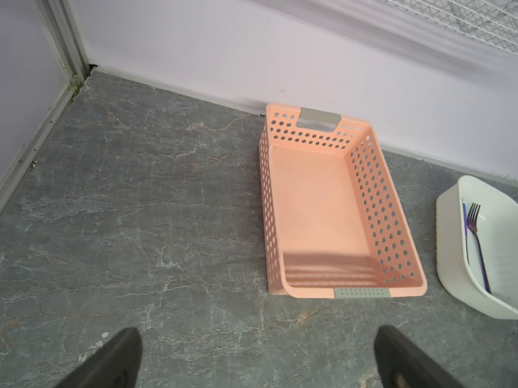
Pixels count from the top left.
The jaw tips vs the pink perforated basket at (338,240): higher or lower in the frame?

lower

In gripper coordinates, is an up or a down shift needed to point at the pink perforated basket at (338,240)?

down

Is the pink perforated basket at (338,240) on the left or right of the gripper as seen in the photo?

right

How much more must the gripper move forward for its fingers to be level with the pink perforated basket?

28.0 centimetres

